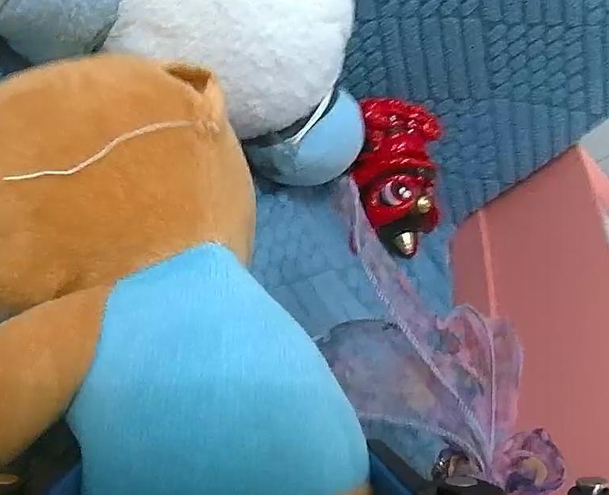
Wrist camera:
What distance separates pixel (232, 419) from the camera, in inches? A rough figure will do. 4 in.
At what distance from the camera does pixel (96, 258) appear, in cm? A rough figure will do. 12 cm.
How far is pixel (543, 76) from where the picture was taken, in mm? 345 mm.
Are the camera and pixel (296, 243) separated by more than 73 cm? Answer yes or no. No.
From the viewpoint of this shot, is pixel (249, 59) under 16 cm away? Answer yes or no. No.
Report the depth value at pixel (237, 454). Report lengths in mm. 103 mm.
